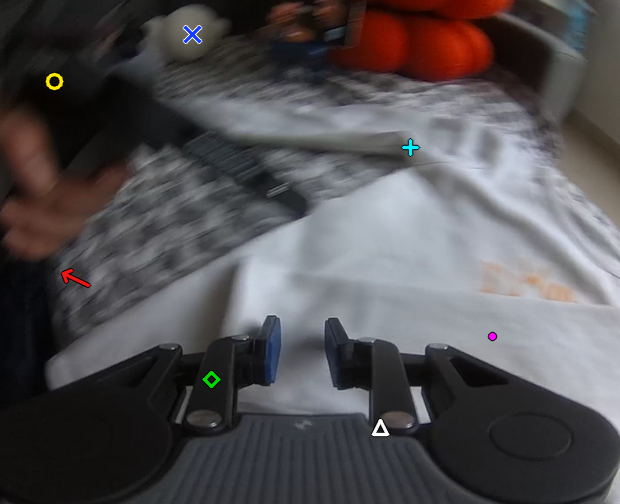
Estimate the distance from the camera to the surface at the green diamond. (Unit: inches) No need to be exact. 3 in
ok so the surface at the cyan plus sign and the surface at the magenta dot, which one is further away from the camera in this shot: The surface at the cyan plus sign
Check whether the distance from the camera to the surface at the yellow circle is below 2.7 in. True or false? False
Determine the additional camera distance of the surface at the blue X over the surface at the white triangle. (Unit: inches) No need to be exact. 16 in
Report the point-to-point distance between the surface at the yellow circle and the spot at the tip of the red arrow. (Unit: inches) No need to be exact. 6 in
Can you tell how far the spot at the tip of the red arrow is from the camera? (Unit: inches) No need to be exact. 8 in
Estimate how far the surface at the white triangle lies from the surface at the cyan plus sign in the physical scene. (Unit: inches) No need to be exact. 10 in
